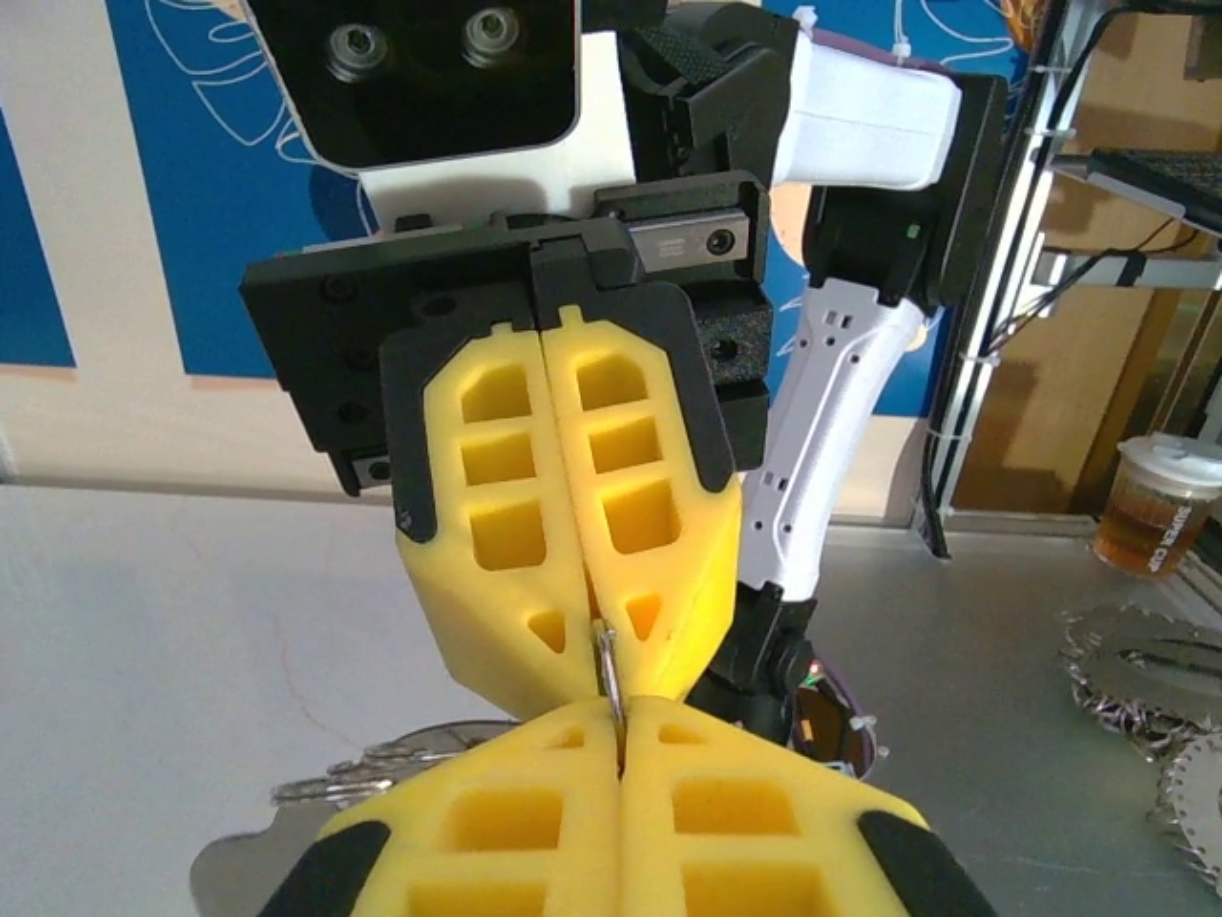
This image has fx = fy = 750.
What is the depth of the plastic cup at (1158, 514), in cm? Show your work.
Real size ≈ 14.2 cm
Opposite edges: (1142, 574), (1179, 437)
Size in the image = √((1179 - 1142)² + (574 - 437)²) = 142 px
Depth = focal length × real size / size in the image = 750 × 14.2 / 142 = 75.0 cm
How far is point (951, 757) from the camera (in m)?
0.544
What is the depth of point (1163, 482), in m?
0.711
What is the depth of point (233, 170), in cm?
67.8
